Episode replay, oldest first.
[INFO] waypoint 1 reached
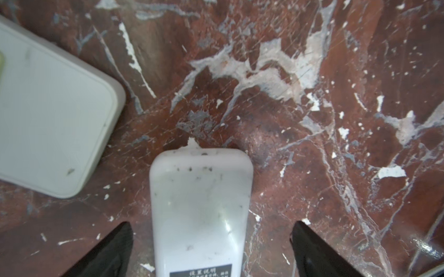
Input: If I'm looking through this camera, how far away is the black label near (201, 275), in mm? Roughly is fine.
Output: 107 mm
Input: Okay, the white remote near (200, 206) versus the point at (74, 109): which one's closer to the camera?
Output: the point at (74, 109)
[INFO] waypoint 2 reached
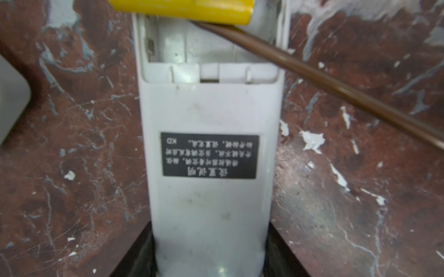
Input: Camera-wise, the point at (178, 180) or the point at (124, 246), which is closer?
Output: the point at (178, 180)
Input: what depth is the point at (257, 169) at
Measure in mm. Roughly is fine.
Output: 68 mm
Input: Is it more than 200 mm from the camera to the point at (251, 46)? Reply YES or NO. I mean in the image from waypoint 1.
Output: NO
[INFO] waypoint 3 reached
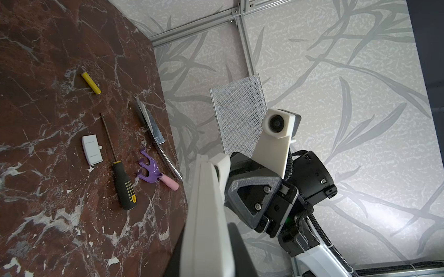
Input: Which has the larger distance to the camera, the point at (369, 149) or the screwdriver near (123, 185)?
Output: the point at (369, 149)
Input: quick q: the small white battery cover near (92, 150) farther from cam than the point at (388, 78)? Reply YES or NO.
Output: NO
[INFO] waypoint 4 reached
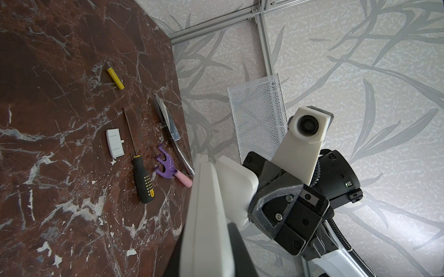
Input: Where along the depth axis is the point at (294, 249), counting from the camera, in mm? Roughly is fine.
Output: 189 mm
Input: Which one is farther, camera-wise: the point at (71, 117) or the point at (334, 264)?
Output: the point at (334, 264)
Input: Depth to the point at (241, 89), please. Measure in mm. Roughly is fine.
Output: 657 mm
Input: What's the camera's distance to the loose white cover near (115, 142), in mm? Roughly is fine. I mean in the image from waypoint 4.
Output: 313 mm
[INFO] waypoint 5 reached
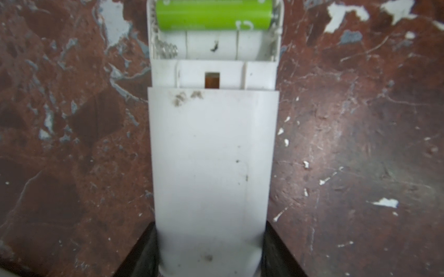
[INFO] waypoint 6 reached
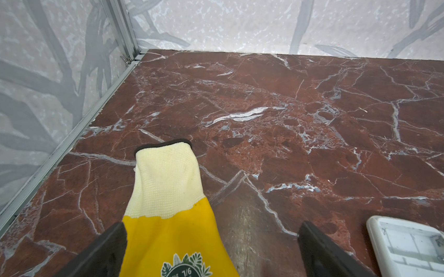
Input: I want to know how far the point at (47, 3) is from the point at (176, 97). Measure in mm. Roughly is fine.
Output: 228 mm
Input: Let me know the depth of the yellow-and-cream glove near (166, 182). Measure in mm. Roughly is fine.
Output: 163 mm
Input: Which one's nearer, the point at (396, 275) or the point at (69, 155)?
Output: the point at (396, 275)
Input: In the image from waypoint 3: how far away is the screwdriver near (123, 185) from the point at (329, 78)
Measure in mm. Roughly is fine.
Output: 762 mm
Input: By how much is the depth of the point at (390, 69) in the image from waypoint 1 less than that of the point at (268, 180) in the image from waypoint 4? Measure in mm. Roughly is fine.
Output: 62 mm
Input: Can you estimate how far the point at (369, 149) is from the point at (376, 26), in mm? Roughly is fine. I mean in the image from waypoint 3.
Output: 425 mm
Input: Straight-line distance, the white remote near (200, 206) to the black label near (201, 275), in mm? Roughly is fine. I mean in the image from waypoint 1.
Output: 47 mm
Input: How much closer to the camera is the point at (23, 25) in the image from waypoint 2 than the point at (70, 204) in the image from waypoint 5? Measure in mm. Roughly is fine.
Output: 31 mm
